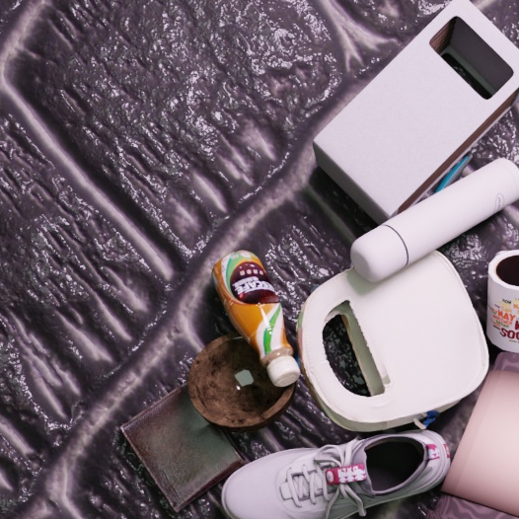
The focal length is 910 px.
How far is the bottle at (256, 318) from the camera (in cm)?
100.4
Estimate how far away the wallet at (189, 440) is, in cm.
104.6
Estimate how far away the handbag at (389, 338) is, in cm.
101.2
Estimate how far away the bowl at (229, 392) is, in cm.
102.7
